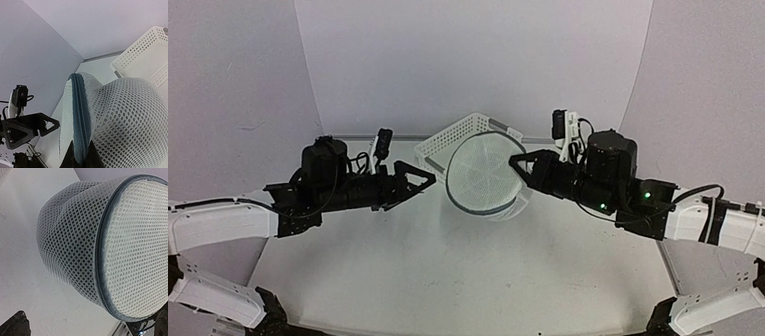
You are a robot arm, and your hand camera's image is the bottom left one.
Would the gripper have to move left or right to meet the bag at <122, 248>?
right
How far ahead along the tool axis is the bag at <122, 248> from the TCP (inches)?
approx. 2.7 inches
